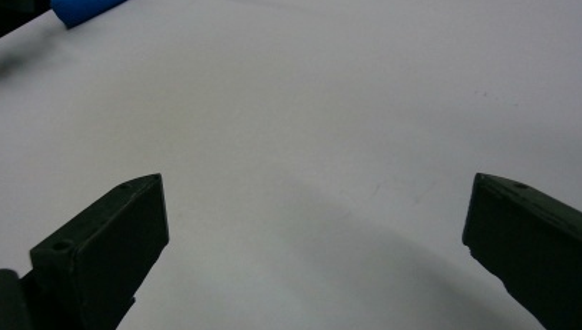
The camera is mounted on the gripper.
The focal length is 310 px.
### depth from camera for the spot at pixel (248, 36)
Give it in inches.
Estimated at 11 inches.

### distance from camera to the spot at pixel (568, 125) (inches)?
About 6 inches.

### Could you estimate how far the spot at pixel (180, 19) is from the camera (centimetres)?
Roughly 33 centimetres.

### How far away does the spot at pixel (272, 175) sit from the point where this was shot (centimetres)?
The spot at pixel (272, 175) sits about 17 centimetres away.

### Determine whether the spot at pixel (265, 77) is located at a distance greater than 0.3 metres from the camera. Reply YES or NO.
NO

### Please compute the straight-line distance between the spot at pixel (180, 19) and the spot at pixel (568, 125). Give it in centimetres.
Straight line: 34 centimetres.

